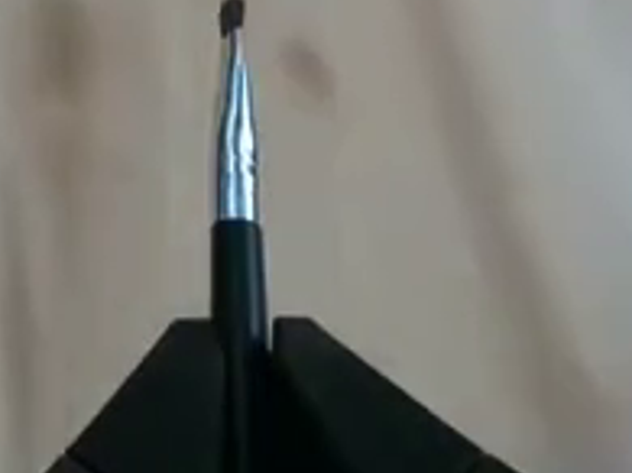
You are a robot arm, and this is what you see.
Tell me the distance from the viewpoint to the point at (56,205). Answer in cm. Its depth is about 25.0 cm.
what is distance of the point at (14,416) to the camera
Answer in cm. I'd say 22.3 cm.
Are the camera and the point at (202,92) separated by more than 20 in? Nope
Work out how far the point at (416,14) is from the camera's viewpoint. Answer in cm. Somewhere near 31.1 cm.
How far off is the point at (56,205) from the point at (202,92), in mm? Close to 53 mm.
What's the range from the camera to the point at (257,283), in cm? 11.0 cm from the camera.
